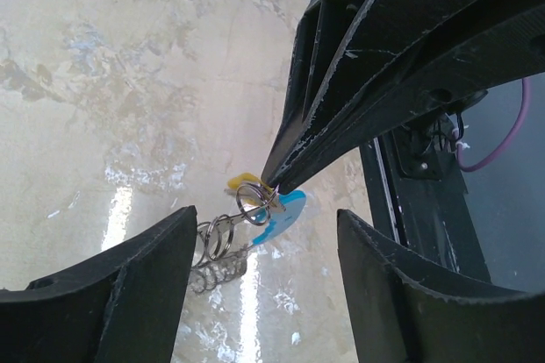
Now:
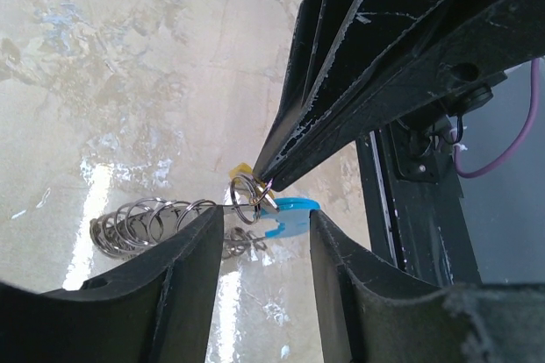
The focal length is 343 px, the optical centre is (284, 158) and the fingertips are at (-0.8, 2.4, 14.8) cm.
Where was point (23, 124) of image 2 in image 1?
[55, 136]
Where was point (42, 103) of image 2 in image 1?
[71, 117]
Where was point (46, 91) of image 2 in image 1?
[74, 107]
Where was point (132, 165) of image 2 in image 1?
[151, 169]
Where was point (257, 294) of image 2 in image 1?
[268, 284]
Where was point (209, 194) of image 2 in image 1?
[220, 194]
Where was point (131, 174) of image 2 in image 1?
[149, 178]
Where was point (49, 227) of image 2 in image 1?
[79, 225]
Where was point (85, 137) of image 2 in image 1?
[109, 146]
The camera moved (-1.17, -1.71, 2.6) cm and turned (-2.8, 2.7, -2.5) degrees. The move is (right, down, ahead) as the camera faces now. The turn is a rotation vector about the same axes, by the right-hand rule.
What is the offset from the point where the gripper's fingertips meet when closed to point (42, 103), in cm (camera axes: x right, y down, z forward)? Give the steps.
Same point in image 1: (71, 117)
Lens distortion: small, but the parallax is too slight for a reliable depth
Estimated depth: about 29.6 cm
Right of the camera: about -21.2 cm
Down from the camera: about -4.9 cm
From the fingertips = (right, down, depth) - fingertips = (-21.2, -4.9, 29.6) - (-0.8, 2.4, 14.8) = (-20.4, -7.3, 14.8) cm
Between the fingers? no
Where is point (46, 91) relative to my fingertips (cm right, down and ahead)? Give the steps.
Same point in image 1: (74, 107)
Lens distortion: small
Corrected for the turn = (74, 107) rotated by (2.8, -2.7, 2.5) degrees = (52, 78)
Disparity in y = 78 - 91 = -13 px
Pixels from centre = 78 - 158 = -80 px
Depth = (focal length * move down - pixels from centre * move ahead) / disparity = (343 * (-1.71) - (-80) * 2.6) / (-13) = (-586.53 - (-208)) / (-13) = -378.53 / (-13) = 29.1 cm
Right of the camera: about -20.5 cm
Down from the camera: about -5.8 cm
From the fingertips = (right, down, depth) - fingertips = (-20.5, -5.8, 29.1) - (-0.8, 2.4, 14.8) = (-19.7, -8.2, 14.3) cm
Between the fingers? no
